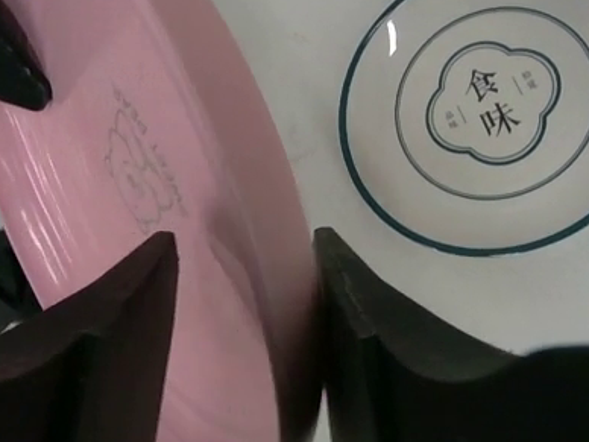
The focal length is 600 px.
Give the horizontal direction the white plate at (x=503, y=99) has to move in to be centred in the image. left
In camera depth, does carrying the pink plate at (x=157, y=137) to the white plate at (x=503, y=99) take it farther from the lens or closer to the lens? farther
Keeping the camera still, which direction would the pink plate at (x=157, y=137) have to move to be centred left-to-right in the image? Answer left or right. right
